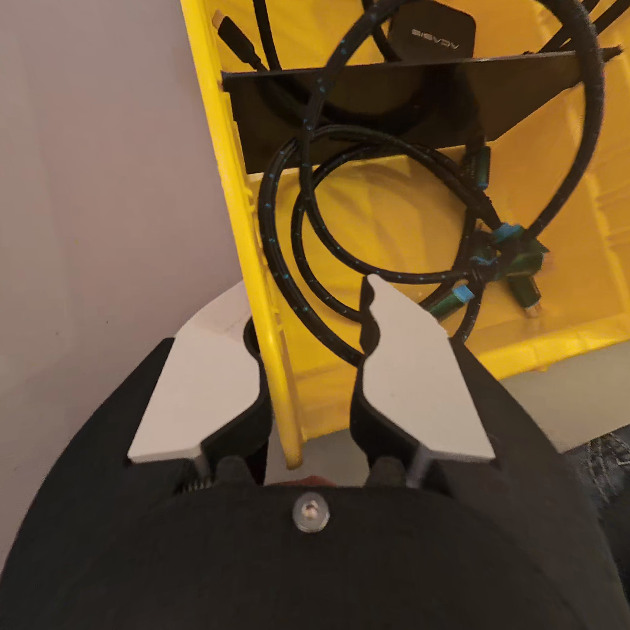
### Say the depth of the point at [16, 100]. Give it in cm.
Roughly 16.9 cm.

### In this picture, how far from the camera is the point at [523, 75], in cm?
Roughly 14.4 cm.

### Find the depth of the point at [69, 401]. Give it in cm.
Roughly 16.7 cm.

### The point at [467, 547] is how far from the camera, in cm?
Roughly 4.6 cm.

### Say the depth of the point at [259, 333]. Give it in cm.
Roughly 9.4 cm.

### From the camera, how far is the point at [415, 400], in cm?
Roughly 7.3 cm.

### What is the true 3D distance from the point at [69, 401] to the point at [259, 333], in cm?
Roughly 14.6 cm.

